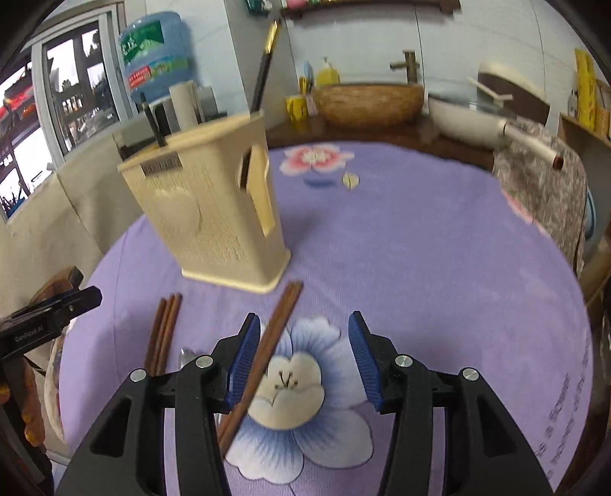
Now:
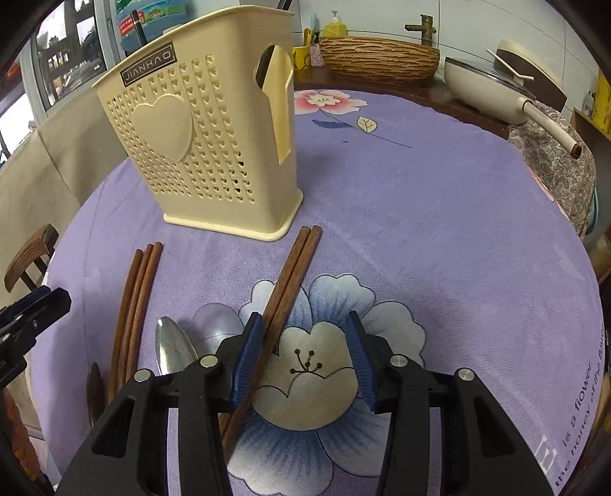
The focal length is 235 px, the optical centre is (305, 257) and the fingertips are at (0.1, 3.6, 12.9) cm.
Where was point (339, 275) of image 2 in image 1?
[314, 318]
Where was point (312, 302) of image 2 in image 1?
[292, 338]
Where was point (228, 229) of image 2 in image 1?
[231, 284]
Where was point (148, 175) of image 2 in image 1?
[169, 242]
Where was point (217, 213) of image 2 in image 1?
[223, 272]
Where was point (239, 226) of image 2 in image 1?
[240, 281]
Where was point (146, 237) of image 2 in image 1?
[168, 288]
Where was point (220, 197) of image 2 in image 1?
[224, 261]
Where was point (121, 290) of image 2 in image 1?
[149, 330]
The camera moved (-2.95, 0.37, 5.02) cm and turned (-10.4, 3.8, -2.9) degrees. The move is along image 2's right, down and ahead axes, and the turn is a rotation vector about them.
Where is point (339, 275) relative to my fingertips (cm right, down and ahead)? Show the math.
Match in image 1: (314, 318)
Lens distortion: small
Corrected for the turn = (314, 318) rotated by (10.4, -3.8, 2.9) degrees = (296, 274)
Parallax in x = 296 - 339 = -43 px
Pixels from centre = 296 - 305 = -9 px
Depth = (focal length · move right - pixels from centre · move ahead) / parallax = (235 · (-2.95) - (-9) · 5.02) / (-43) = (-693.25 - (-45.18)) / (-43) = -648.07 / (-43) = 15.1 cm
Right of the camera = (x - centre x) · depth / focal length = (339 - 305) · 15.1 / 235 = 2.2 cm
Down from the camera = (y - centre y) · depth / focal length = (275 - 257) · 15.1 / 235 = 1.2 cm
From the fingertips = (right, down, depth) - fingertips = (2.2, 1.2, 15.1) - (0.1, 3.6, 12.9) = (2.1, -2.4, 2.2) cm
Would closing now pinch that exact spot? no
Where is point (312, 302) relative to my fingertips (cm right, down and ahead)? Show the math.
Match in image 1: (292, 338)
Lens distortion: small
Corrected for the turn = (292, 338) rotated by (10.4, -3.8, 2.9) degrees = (274, 292)
Parallax in x = 274 - 312 = -38 px
Pixels from centre = 274 - 305 = -31 px
Depth = (focal length · move right - pixels from centre · move ahead) / parallax = (235 · (-2.95) - (-31) · 5.02) / (-38) = (-693.25 - (-155.62)) / (-38) = -537.63 / (-38) = 14.1 cm
Right of the camera = (x - centre x) · depth / focal length = (312 - 305) · 14.1 / 235 = 0.4 cm
Down from the camera = (y - centre y) · depth / focal length = (302 - 257) · 14.1 / 235 = 2.7 cm
From the fingertips = (right, down, depth) - fingertips = (0.4, 2.7, 14.1) - (0.1, 3.6, 12.9) = (0.3, -0.9, 1.2) cm
Would closing now pinch that exact spot? maybe
